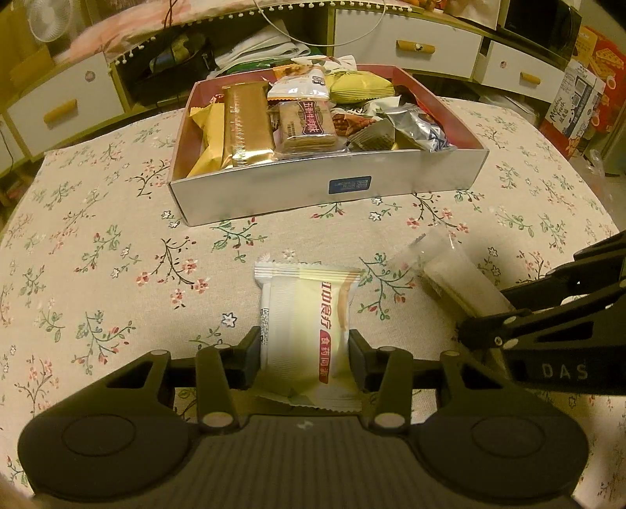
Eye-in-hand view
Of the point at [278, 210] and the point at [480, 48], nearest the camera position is the point at [278, 210].
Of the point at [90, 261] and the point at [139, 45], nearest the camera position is the point at [90, 261].
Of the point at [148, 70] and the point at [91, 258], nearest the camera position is the point at [91, 258].
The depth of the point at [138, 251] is 192mm.
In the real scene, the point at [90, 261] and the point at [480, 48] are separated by 1031mm, point to point.
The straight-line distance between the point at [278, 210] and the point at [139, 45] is 624mm.
